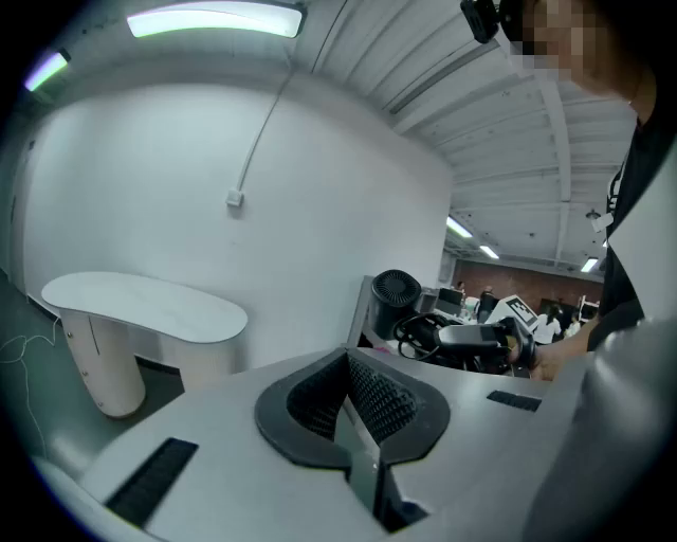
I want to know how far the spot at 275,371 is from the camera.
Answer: Around 76 millimetres.
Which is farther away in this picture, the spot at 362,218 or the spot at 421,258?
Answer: The farther one is the spot at 421,258.
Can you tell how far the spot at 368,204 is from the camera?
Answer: That's 1184 millimetres.
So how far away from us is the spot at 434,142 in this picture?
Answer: Somewhere near 1302 millimetres.
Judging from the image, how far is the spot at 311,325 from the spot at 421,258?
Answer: Just about 1215 millimetres.
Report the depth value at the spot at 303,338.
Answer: It's 1160 millimetres away.
